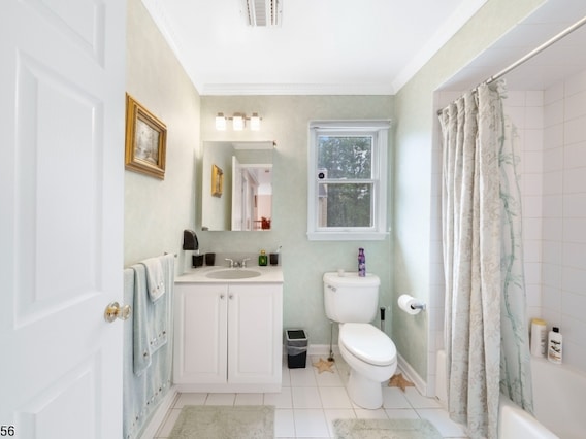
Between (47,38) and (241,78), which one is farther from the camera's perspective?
(241,78)

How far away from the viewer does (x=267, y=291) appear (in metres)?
1.91

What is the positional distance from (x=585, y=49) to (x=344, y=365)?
2.59 metres

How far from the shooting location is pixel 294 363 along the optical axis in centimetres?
227

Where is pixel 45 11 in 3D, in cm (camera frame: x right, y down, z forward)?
(-60, -50, 63)

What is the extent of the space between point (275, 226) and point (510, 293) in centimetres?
174

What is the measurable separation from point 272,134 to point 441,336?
2.13 m

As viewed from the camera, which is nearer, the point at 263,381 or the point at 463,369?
the point at 463,369

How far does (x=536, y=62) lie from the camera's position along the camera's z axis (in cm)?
153

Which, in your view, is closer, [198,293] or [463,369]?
[463,369]

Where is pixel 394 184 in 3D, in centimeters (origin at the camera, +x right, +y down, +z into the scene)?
(94, -32, 248)

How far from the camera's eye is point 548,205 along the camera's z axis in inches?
71.4

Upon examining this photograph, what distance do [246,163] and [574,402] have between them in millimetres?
2734

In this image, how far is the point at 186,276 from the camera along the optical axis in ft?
6.62

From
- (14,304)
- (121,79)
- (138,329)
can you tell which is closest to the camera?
(14,304)

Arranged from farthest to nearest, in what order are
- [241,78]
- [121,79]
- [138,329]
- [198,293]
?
[241,78] > [198,293] > [138,329] > [121,79]

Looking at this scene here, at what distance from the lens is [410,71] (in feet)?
7.06

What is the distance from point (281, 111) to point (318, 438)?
248 centimetres

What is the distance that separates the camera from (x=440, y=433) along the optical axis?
1625mm

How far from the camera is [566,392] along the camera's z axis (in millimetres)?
1565

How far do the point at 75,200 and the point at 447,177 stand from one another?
1880 millimetres

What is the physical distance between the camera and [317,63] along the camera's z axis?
2.11 metres

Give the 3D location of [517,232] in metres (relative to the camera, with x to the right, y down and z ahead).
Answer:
(1.11, 0.06, 1.33)
